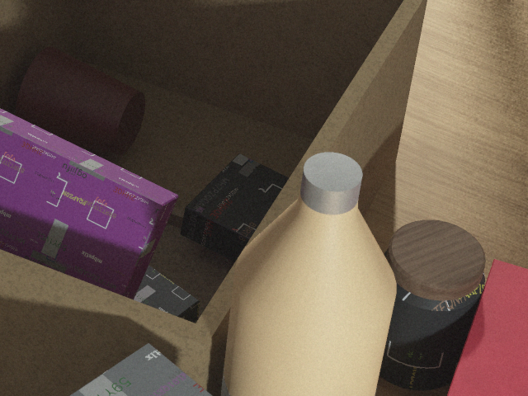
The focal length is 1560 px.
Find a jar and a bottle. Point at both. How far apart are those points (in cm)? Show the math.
Jar: at (431, 302), depth: about 103.7 cm
Bottle: at (311, 295), depth: about 80.4 cm
Difference across the image: about 8.8 cm
Depth difference = 103.7 - 80.4 = 23.3 cm
Distance = sqrt(difference across the image^2 + depth difference^2) = sqrt(8.8^2 + 23.3^2) = 24.9 cm
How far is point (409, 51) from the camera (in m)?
1.173
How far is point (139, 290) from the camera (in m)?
1.039
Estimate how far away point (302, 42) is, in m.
1.228
